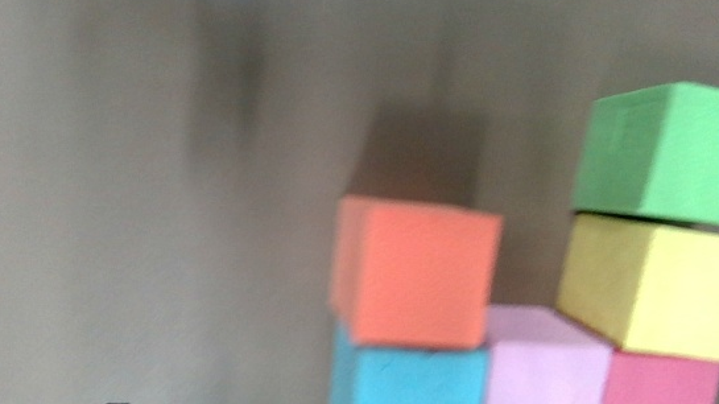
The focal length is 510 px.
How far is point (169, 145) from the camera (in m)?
0.261
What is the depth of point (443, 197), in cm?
28.2
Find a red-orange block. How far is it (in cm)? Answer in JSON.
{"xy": [412, 268], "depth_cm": 22.2}
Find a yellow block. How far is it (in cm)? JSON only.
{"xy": [644, 283], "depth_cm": 23.6}
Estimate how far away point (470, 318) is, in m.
0.229
